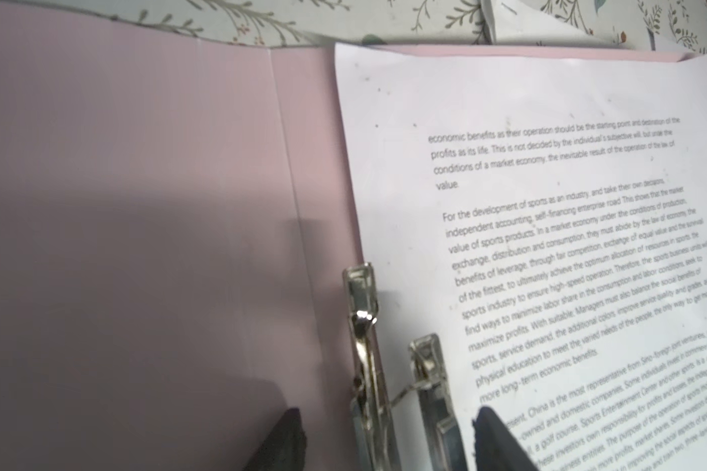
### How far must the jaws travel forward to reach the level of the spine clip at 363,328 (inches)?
0.6in

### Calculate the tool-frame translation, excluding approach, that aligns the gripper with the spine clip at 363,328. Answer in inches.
0.2in left, 0.8in up

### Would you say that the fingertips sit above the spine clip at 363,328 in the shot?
No

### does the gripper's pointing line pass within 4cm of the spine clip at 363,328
Yes

